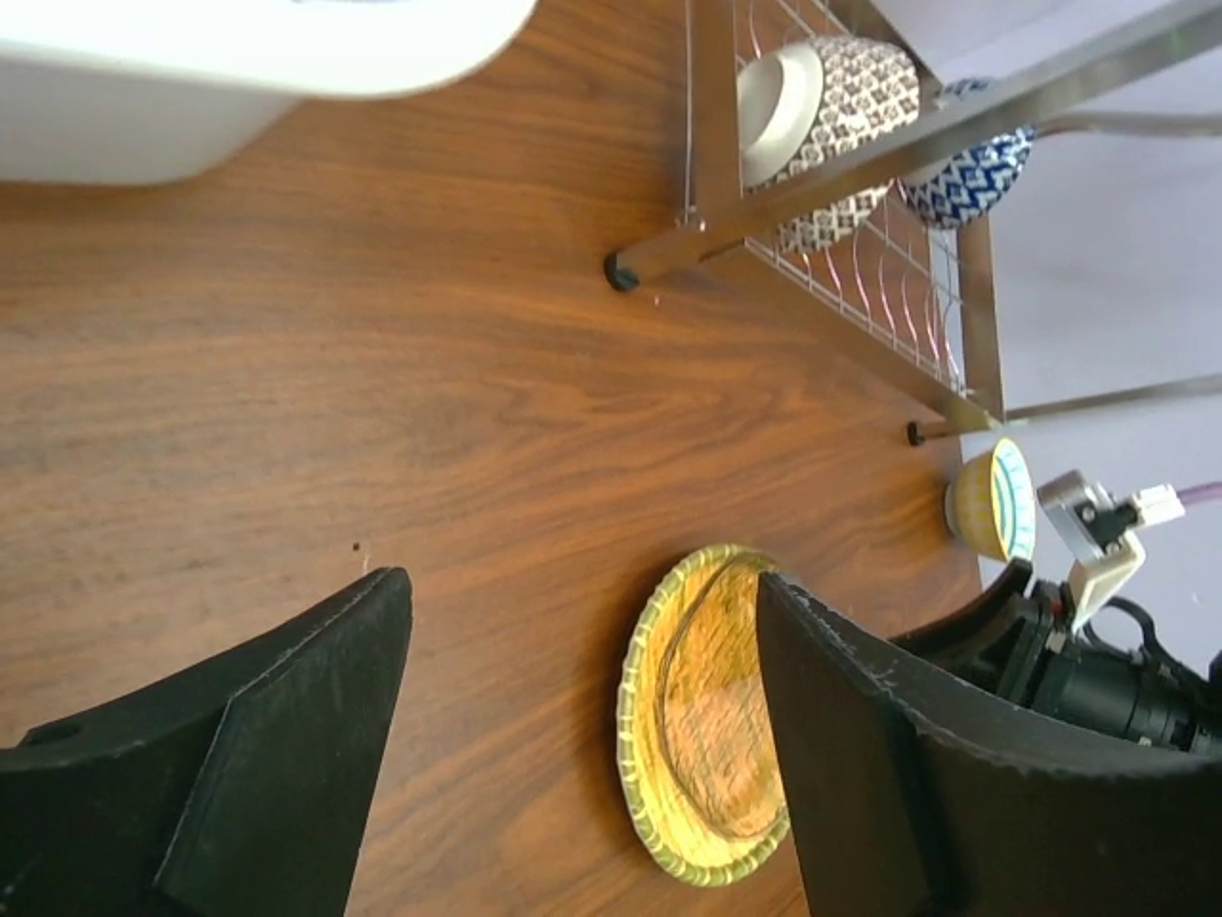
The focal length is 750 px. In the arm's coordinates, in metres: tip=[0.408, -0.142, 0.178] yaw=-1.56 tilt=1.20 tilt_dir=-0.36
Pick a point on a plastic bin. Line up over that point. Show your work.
Plastic bin: at (121, 58)
Going straight down, the gripper lands at: (278, 602)
Offset right in the image ≈ -0.085 m
Offset up in the image ≈ 0.079 m
Image right, in the arm's axes = (cos(yaw), sin(yaw)) = (cos(-1.56), sin(-1.56)) = (0.011, -1.000)
Image up, in the arm's axes = (-sin(yaw), cos(yaw)) = (1.000, 0.011)
Move = offset right * image right + offset up * image up = -0.085 * (0.011, -1.000) + 0.079 * (1.000, 0.011) = (0.078, 0.086) m
Target = tip + move = (0.408, -0.142) + (0.078, 0.086) = (0.486, -0.056) m
Length of the move = sqrt(0.078^2 + 0.086^2) = 0.116 m
Lined up already (within 0.02 m)? 0.116 >= 0.02, so no
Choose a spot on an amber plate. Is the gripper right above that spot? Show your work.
Amber plate: at (694, 749)
Going straight down, the gripper lands at: (278, 602)
Offset right in the image ≈ 0.221 m
Offset up in the image ≈ -0.073 m
Image right, in the arm's axes = (cos(yaw), sin(yaw)) = (cos(-1.56), sin(-1.56)) = (0.011, -1.000)
Image up, in the arm's axes = (-sin(yaw), cos(yaw)) = (1.000, 0.011)
Move = offset right * image right + offset up * image up = 0.221 * (0.011, -1.000) + (-0.073) * (1.000, 0.011) = (-0.071, -0.222) m
Target = tip + move = (0.408, -0.142) + (-0.071, -0.222) = (0.337, -0.364) m
Length of the move = sqrt((-0.071)^2 + (-0.222)^2) = 0.233 m
Lined up (within 0.02 m)? 0.233 >= 0.02, so no
